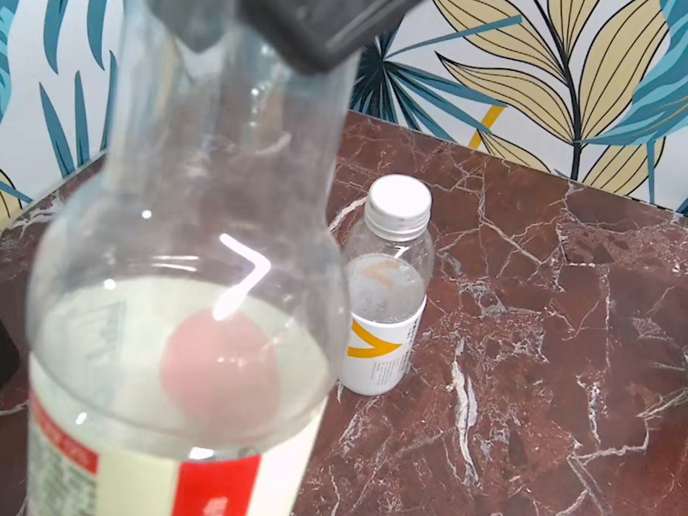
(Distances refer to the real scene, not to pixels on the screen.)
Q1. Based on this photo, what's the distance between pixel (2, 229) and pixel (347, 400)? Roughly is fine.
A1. 0.43 meters.

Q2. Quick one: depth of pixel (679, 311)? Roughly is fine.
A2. 0.53 meters.

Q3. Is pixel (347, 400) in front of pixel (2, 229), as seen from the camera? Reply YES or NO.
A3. YES.

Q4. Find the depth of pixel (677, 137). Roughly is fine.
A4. 0.65 meters.

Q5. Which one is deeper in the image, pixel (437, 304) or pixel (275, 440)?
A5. Pixel (437, 304).

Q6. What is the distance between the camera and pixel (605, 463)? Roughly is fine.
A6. 0.41 meters.

